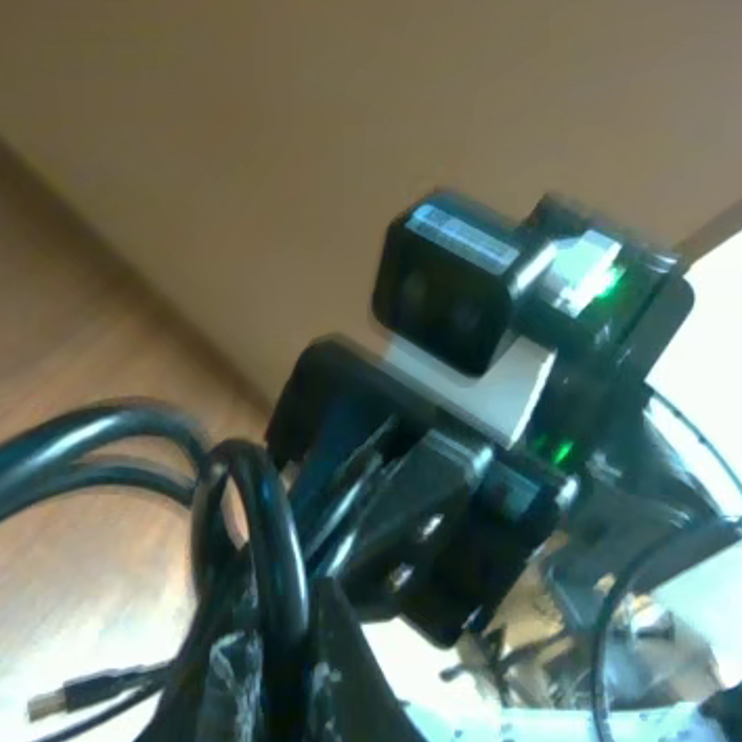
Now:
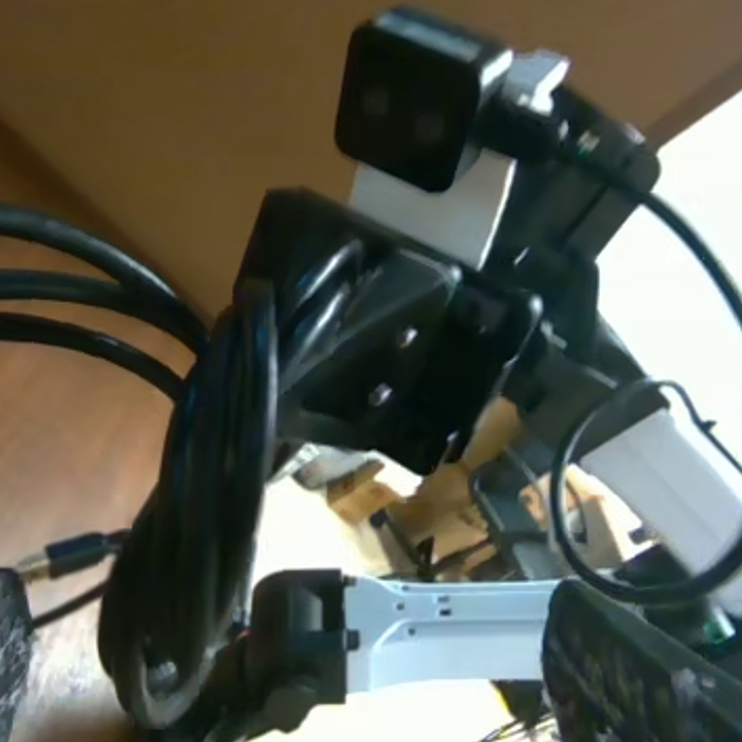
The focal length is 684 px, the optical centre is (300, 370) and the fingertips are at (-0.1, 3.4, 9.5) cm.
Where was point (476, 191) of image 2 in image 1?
[514, 369]
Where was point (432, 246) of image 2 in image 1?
[467, 417]
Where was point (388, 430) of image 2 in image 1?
[411, 600]
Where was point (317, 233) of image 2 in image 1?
[350, 396]
